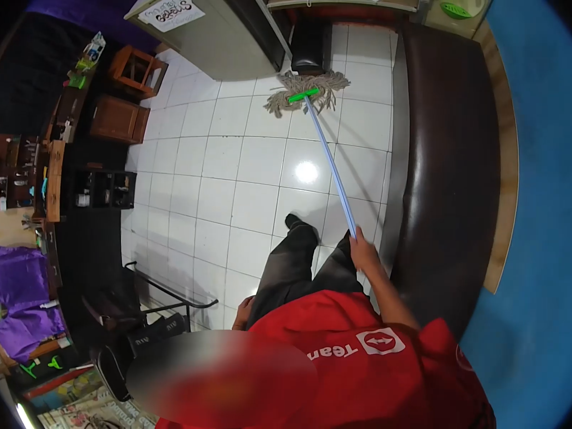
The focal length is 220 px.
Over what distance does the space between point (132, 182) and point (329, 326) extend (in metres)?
2.187

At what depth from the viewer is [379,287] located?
421mm

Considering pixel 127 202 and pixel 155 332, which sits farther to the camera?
pixel 127 202

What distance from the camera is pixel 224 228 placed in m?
1.463

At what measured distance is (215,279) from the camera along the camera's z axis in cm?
151.3

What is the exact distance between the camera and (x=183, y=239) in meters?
1.600

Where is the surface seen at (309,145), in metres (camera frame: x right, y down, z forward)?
(0.136, -0.411, 1.262)

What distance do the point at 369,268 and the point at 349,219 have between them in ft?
0.632

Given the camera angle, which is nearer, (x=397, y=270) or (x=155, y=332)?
(x=397, y=270)

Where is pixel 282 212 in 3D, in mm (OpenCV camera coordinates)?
(-23, -9, 1317)

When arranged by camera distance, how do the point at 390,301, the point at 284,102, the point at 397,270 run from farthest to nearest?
the point at 284,102 > the point at 397,270 > the point at 390,301

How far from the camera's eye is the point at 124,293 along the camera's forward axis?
4.379ft

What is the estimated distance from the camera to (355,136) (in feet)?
3.831

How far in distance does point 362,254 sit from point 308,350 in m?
0.293

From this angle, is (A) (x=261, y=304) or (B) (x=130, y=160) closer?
(A) (x=261, y=304)

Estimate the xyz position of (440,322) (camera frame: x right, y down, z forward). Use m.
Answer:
(0.254, 0.176, 0.260)

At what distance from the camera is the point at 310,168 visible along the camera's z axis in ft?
4.174

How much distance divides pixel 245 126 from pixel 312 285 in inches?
47.42

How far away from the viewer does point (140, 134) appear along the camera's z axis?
5.629ft

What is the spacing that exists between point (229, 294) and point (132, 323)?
0.728 m

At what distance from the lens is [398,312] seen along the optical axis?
1.185ft

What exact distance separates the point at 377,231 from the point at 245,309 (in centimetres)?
87.3

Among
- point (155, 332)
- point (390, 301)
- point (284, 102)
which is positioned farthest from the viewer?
point (284, 102)
